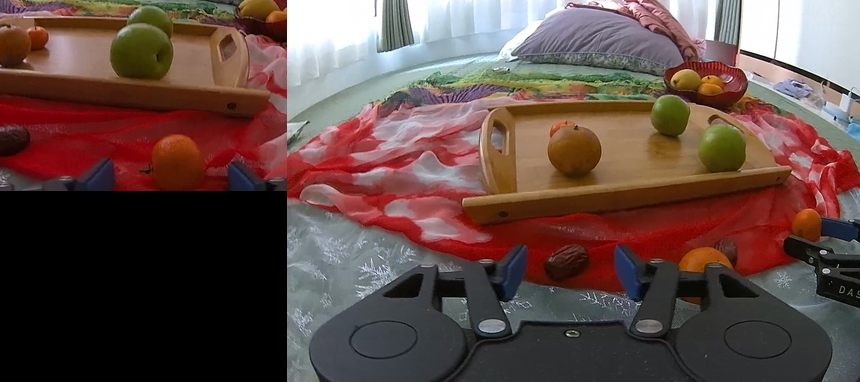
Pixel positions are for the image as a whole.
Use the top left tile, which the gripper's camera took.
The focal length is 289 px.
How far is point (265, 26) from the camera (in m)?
0.482
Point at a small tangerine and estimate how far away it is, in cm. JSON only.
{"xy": [37, 37], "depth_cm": 34.0}
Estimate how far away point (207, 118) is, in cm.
22.6
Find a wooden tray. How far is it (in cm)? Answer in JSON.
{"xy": [83, 84], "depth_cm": 23.4}
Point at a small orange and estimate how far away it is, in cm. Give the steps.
Pixel: (178, 163)
Edges: (150, 170), (203, 157)
Apparent size = sqrt((203 - 150)**2 + (170 - 157)**2) = 55 px
Physical size ~ 3.0 cm
Depth = focal length * physical size / apparent size = 289 * 3.0 / 55 = 15.8 cm
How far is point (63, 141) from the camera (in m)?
0.189
